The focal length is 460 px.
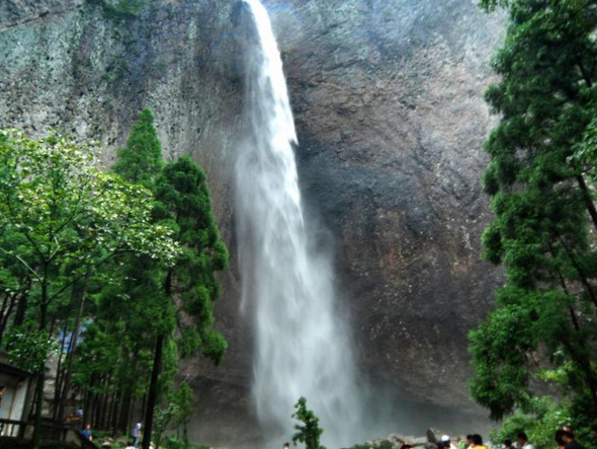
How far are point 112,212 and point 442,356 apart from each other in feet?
67.5

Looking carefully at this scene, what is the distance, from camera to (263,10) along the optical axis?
40365 mm

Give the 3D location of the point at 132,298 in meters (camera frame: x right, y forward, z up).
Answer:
(-4.83, 13.23, -2.14)

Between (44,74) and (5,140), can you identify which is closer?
(5,140)

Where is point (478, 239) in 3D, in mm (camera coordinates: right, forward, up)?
(10320, 26476, -875)

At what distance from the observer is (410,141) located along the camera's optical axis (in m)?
30.7

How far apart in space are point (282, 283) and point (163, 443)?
13.1 metres

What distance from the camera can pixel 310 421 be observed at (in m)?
17.0

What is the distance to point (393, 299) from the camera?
2762cm

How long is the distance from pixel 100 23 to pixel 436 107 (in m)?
25.0

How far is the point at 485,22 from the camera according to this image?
30.5 m

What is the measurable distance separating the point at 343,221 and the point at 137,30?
2218 cm

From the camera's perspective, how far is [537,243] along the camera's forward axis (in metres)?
9.40

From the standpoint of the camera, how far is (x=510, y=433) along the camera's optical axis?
43.8 feet

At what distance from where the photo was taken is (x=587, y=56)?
33.7 ft

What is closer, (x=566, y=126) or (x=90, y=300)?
(x=566, y=126)

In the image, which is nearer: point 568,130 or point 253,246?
point 568,130

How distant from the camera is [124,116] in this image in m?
32.0

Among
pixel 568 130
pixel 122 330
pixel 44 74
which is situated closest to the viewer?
pixel 568 130

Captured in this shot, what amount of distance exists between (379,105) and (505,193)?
22.9 meters

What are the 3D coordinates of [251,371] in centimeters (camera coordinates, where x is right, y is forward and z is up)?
(-283, 2744, -880)

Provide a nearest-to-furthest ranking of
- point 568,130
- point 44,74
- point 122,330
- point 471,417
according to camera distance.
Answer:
point 568,130 < point 122,330 < point 471,417 < point 44,74

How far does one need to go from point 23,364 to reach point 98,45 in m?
30.2
